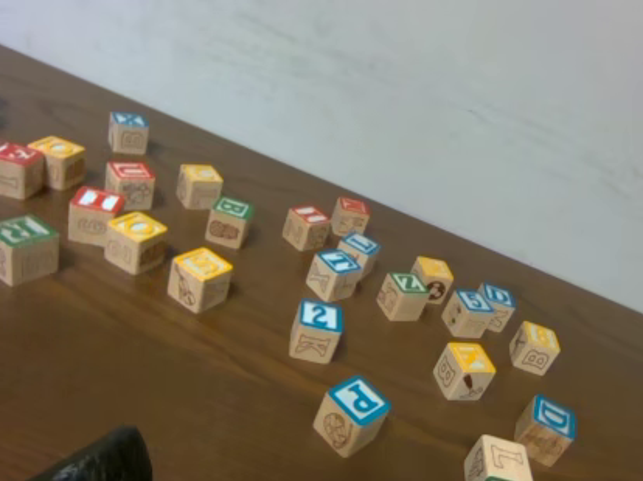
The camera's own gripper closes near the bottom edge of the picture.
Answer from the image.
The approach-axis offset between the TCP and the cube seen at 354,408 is 0.16 m.
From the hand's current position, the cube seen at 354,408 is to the left.
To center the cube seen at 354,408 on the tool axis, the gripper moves 0.02 m left and 0.12 m down.
